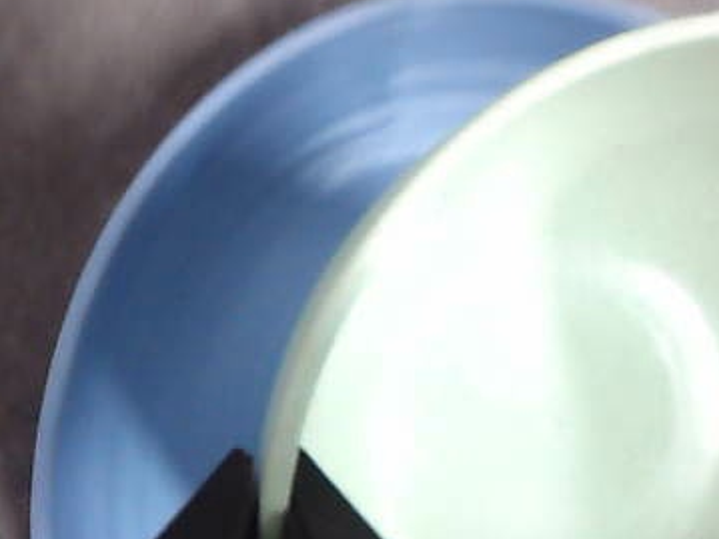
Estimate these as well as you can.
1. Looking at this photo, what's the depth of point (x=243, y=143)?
~169 millimetres
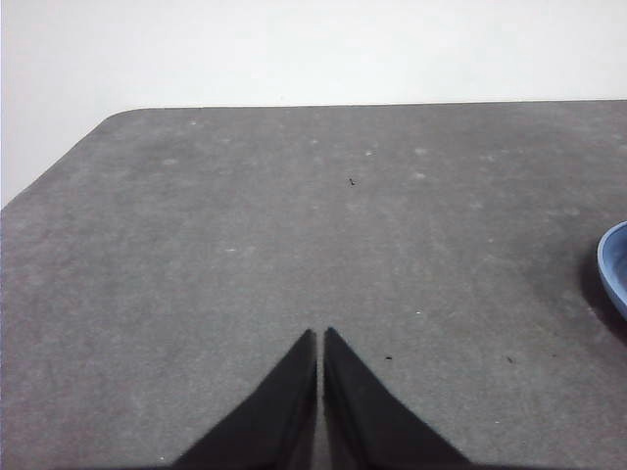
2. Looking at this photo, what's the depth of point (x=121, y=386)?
~254 millimetres
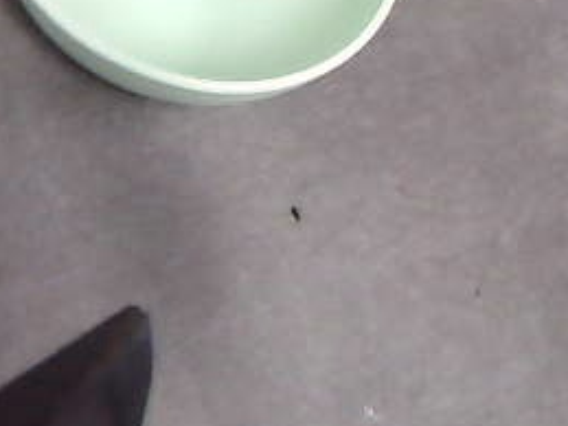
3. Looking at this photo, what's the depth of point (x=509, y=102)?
~401 millimetres
